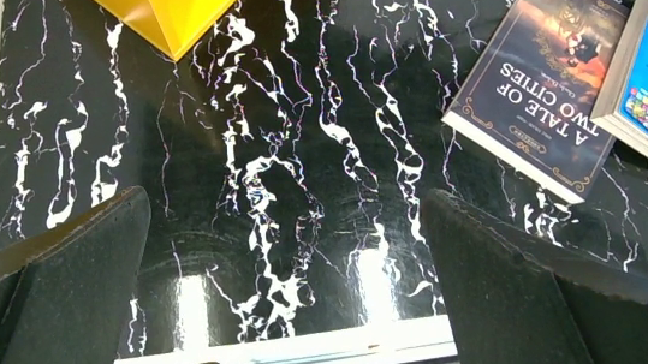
[request] In reach or out of reach: with a 80 centimeters straight-line reach from the fingertips, is the dark book near <523, 105> within reach?
[A] Yes
[B] No
[reply] A
[request] Give the horizontal direction the blue book near <637, 102> has to move in to be centred in the image.
[A] left
[B] right
[reply] A
